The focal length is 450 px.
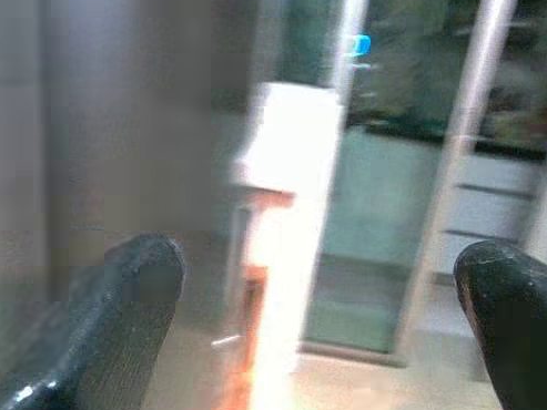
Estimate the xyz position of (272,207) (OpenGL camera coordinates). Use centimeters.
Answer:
(-0.1, -0.5, -71.6)

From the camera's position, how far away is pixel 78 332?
6.2cm

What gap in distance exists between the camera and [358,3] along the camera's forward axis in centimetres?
107.9

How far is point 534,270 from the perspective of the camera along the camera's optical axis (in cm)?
7.7

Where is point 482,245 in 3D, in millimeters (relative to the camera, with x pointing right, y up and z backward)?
(45, -9, -95)

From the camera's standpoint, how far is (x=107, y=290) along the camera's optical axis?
7.1cm

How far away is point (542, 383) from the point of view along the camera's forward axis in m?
0.067

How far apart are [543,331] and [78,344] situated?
0.223ft

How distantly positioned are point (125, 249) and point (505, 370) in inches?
2.77

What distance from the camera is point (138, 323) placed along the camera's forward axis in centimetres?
7.6

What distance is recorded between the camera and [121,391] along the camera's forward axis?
7.1 centimetres

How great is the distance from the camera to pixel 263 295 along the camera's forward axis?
2.595 ft

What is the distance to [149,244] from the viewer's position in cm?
8.8

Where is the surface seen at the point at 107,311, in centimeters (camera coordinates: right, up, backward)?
(-2.5, -1.6, -6.8)
